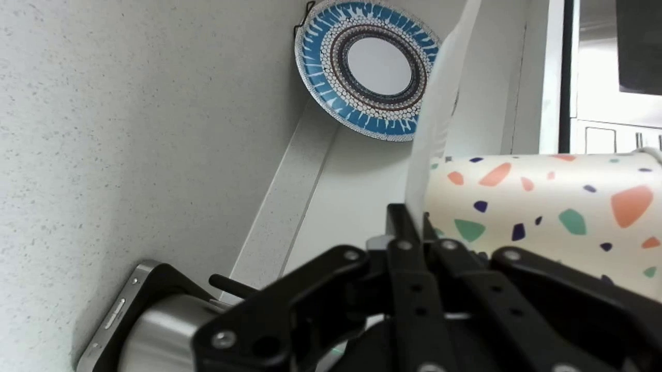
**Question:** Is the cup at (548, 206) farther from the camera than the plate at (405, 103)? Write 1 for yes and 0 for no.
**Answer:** 0

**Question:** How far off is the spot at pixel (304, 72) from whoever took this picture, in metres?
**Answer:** 0.839

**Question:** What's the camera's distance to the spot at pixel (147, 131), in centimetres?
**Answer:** 52.6

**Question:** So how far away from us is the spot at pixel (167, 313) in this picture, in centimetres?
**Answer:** 52.6

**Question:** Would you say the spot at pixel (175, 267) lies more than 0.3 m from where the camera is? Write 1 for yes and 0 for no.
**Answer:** 1

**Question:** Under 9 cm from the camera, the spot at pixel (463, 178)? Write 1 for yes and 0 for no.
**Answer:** 0

